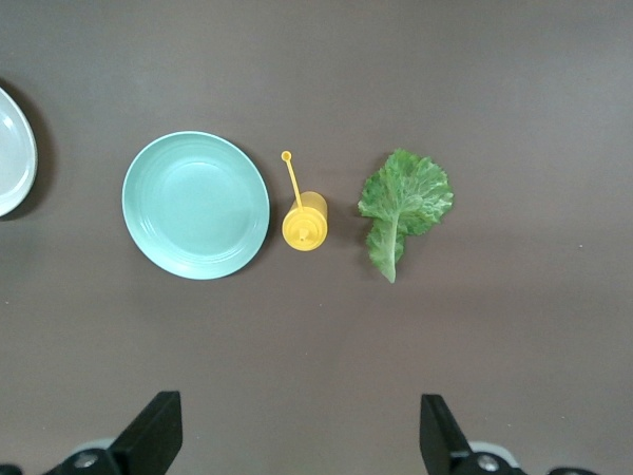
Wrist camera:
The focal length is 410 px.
**Camera's-eye view: which sideways move, right or left, would carry the gripper clear of the green lettuce leaf?**
left

**Starting above the yellow squeeze bottle at <304, 224>, does the gripper need to move right in the image to reach the green lettuce leaf?**
yes

